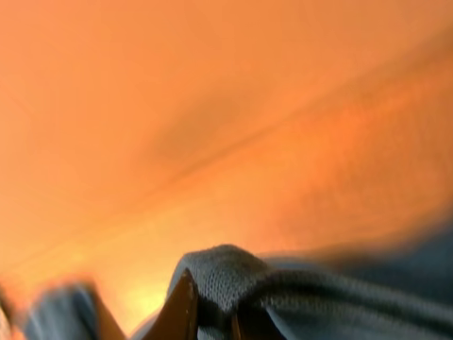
<question>Determine the vertical component, in the gripper camera image, of the dark garment at (441,292)'s offset from the gripper's pointing line.</question>
<answer>down 7.6 cm</answer>
<question>Would a 3 cm advance of the TCP along its approach vector fall short of the dark garment at (441,292)?</question>
<answer>yes</answer>
<question>If the gripper were to line up with the dark garment at (441,292), would it shift left or right?</question>
<answer>right</answer>
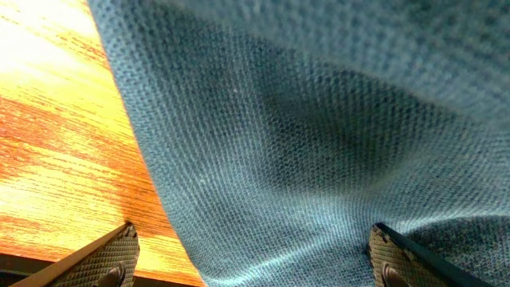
<question>Determine the vertical component, in the gripper camera image, of the blue knit cloth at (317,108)'s offset from the gripper's pointing line.</question>
<answer>up 5.3 cm</answer>
<question>If the gripper were to line up with the blue knit cloth, would it shift left or right?</question>
<answer>right</answer>
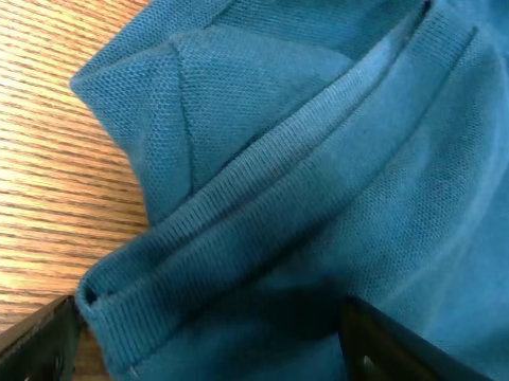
<question>Determine the vertical component, in the gripper camera image, of the blue knit cloth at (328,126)'s offset from the gripper's pointing line.</question>
<answer>up 4.4 cm</answer>
<question>If the gripper were to line up with the blue knit cloth, would it shift left or right?</question>
<answer>right</answer>
